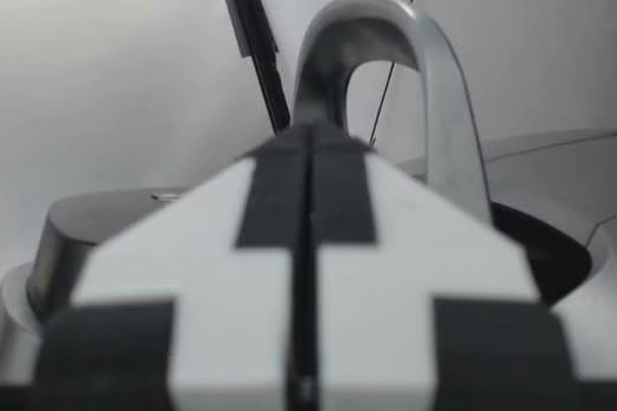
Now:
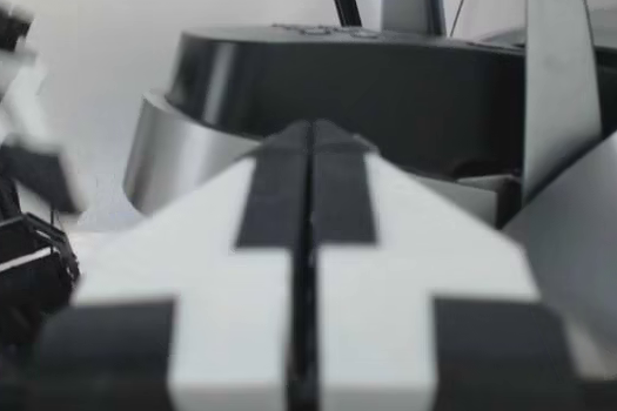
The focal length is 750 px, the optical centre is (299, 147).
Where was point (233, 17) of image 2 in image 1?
[157, 103]
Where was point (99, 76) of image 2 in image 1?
[18, 164]
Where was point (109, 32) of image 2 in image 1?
[29, 119]
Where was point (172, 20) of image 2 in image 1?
[94, 107]
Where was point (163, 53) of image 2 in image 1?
[86, 140]
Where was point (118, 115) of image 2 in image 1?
[38, 204]
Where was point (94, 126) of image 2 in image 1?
[13, 215]
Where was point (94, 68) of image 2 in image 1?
[13, 156]
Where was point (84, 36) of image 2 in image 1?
[1, 124]
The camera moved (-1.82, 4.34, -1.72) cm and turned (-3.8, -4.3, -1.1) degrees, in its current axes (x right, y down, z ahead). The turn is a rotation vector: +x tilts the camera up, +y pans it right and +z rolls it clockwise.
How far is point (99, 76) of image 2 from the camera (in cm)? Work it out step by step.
Match in image 1: (18, 164)
Lens distortion: small
Without the rotation = (18, 164) rotated by (3.8, 4.3, 1.1) degrees = (81, 110)
Shift in y = 110 − 76 = 34 px
Pixels from centre = 110 − 147 = -37 px
Depth = (focal length × move down − pixels from centre × move ahead) / shift = (750 × 4.34 − (-37) × (-1.72)) / 34 = (3255 − 63.64) / 34 = 3191.36 / 34 = 93.9 cm
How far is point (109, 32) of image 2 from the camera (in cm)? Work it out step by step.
Match in image 1: (29, 119)
Lens distortion: small
Without the rotation = (29, 119) rotated by (3.8, 4.3, 1.1) degrees = (91, 66)
Shift in y = 66 − 32 = 34 px
Pixels from centre = 66 − 147 = -81 px
Depth = (focal length × move down − pixels from centre × move ahead) / shift = (750 × 4.34 − (-81) × (-1.72)) / 34 = (3255 − 139.32) / 34 = 3115.68 / 34 = 91.6 cm
